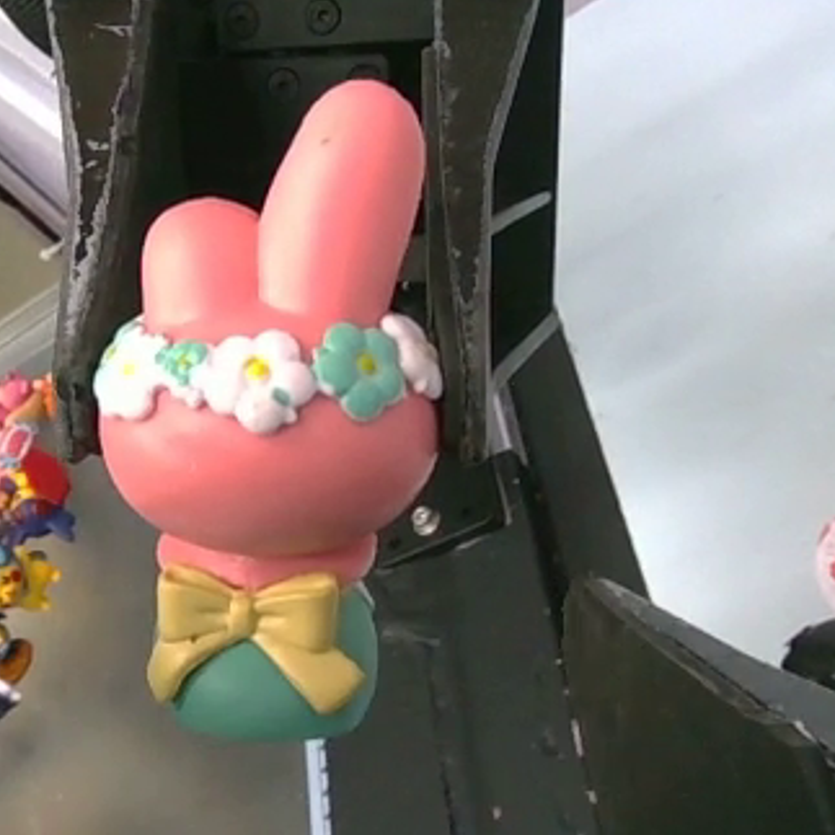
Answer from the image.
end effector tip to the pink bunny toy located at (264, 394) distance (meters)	0.049
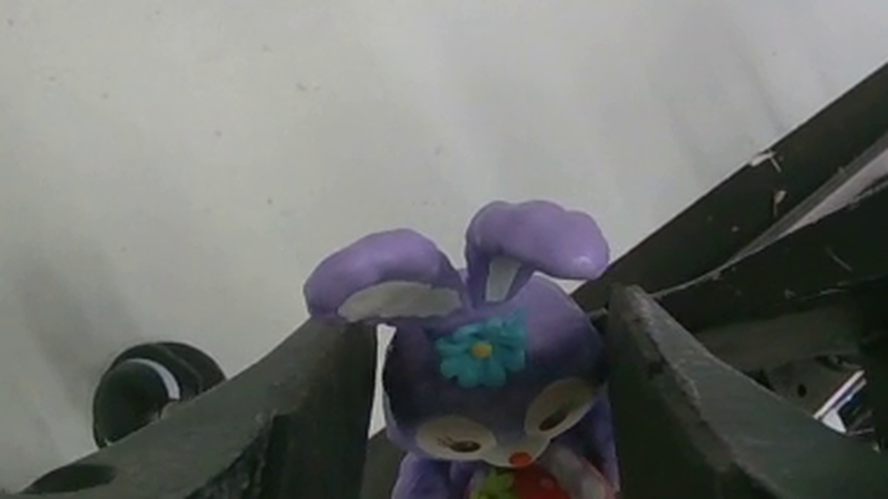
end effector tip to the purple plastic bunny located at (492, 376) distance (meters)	0.017
